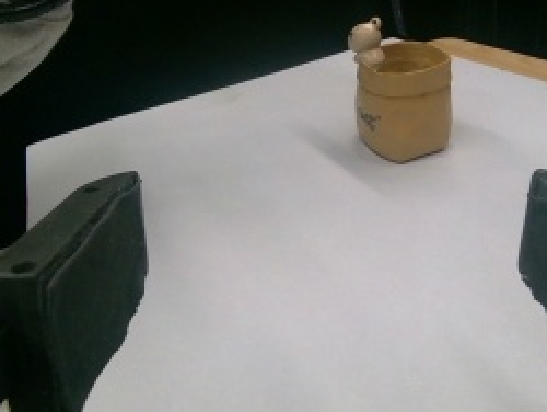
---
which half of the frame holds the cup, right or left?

Right.

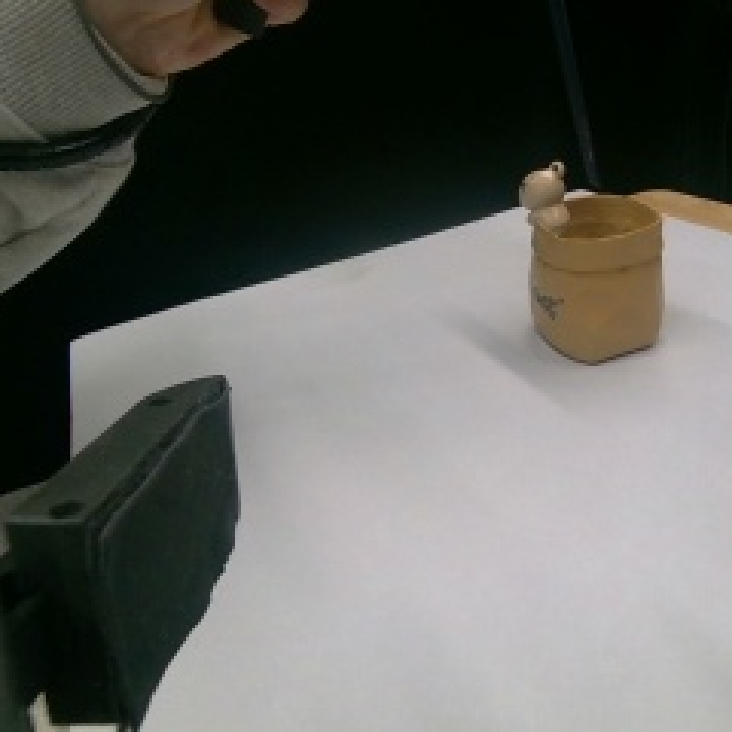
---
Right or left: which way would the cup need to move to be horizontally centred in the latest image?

Left.

